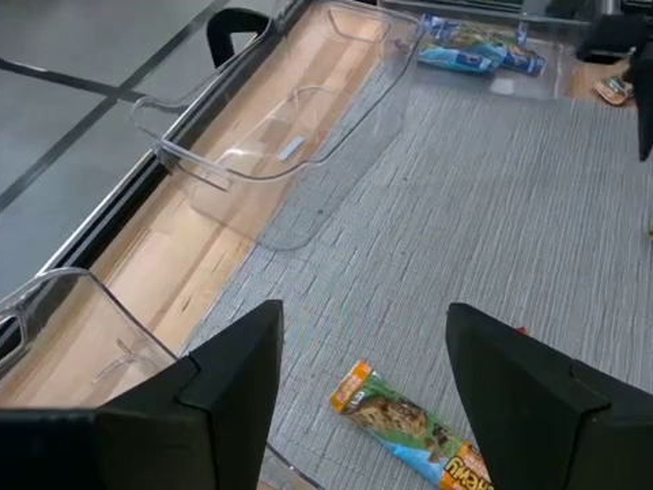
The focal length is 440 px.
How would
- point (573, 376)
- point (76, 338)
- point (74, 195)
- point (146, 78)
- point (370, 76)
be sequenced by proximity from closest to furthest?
point (573, 376), point (76, 338), point (370, 76), point (74, 195), point (146, 78)

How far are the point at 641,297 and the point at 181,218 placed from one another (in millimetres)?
421

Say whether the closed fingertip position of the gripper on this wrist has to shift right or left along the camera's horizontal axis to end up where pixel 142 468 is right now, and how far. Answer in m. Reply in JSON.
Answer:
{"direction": "left", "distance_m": 0.028}

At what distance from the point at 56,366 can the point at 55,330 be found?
0.036m

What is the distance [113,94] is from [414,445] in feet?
7.459

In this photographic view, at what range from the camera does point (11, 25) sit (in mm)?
2612

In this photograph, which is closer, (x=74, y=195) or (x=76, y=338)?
(x=76, y=338)

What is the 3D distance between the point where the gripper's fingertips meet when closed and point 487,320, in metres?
0.028

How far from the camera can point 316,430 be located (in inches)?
12.31

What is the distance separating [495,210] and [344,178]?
0.153 m

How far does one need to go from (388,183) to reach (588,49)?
20.4 centimetres

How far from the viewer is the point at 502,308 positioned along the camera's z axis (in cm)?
35.8

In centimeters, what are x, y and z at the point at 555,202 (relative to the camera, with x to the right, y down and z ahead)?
(22.3, -4.2, 42.2)

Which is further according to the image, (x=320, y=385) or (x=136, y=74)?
(x=136, y=74)

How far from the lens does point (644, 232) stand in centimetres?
39.4

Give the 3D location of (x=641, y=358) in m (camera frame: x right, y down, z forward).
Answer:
(0.238, 0.086, 0.324)

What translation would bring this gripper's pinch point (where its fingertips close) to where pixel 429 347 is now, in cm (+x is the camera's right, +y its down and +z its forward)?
(6.9, 6.0, 23.3)

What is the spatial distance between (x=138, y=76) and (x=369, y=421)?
7.602 ft

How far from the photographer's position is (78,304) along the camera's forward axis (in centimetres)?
39.3

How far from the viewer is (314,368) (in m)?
0.340

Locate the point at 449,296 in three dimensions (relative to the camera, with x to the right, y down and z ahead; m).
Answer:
(0.104, 0.043, 0.369)

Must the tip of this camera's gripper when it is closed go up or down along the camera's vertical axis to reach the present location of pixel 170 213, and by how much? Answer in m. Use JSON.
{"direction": "up", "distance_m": 0.053}

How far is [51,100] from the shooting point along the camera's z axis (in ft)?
6.925

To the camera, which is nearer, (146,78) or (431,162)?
(431,162)

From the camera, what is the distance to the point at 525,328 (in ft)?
1.134

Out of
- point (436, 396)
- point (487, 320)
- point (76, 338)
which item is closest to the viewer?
point (487, 320)

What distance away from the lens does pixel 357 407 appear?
12.06 inches
